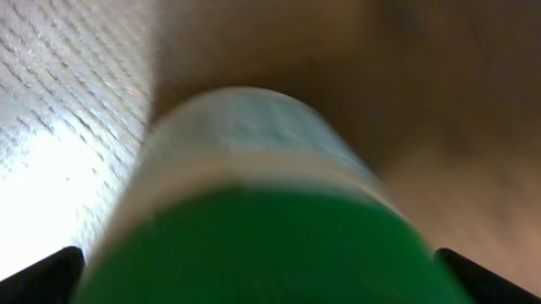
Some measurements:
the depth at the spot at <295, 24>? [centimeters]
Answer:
10.5cm
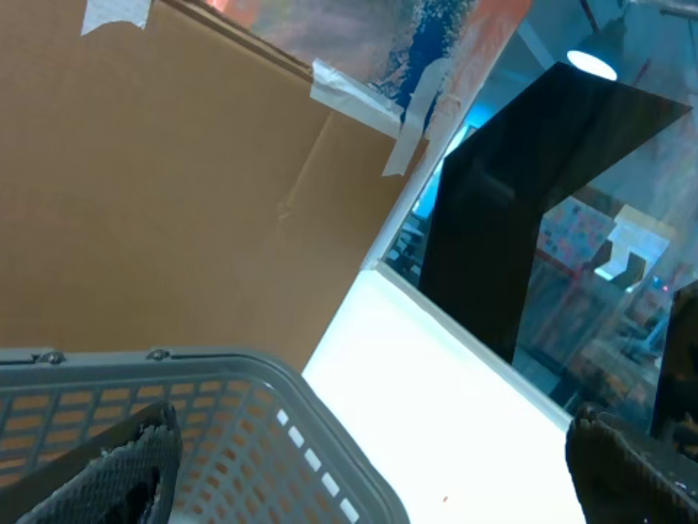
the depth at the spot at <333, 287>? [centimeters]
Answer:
83.1cm
